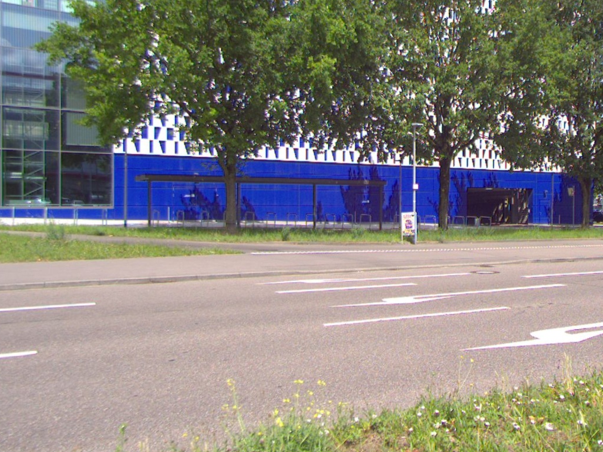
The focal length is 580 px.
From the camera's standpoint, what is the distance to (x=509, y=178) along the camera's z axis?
47.9m

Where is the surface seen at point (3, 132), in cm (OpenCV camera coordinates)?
(-1535, -475, 3295)

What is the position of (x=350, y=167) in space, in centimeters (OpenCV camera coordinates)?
(357, -407, 4140)

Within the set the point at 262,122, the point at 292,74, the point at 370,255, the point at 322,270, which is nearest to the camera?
the point at 322,270

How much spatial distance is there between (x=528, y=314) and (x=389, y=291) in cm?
316

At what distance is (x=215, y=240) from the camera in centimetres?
2121

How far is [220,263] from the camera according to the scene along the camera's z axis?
15209mm

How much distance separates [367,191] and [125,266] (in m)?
28.8

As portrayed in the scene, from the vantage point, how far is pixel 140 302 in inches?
383

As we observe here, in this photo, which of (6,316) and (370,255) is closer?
(6,316)

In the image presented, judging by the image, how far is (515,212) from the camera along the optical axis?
5683cm

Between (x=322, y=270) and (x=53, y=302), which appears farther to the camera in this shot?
(x=322, y=270)

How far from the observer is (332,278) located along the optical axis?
12.8 meters

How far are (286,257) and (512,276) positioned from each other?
6.72 metres

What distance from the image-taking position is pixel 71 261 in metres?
15.7

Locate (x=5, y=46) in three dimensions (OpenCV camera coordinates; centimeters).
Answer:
(-1528, -911, 3275)

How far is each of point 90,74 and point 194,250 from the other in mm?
10297

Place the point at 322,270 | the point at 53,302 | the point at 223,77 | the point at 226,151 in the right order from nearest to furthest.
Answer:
the point at 53,302, the point at 322,270, the point at 223,77, the point at 226,151

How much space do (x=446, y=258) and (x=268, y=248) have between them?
585cm

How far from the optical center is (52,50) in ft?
76.6

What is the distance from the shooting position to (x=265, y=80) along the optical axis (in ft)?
69.0

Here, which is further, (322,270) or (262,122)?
(262,122)

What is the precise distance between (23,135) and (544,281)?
30.1 meters
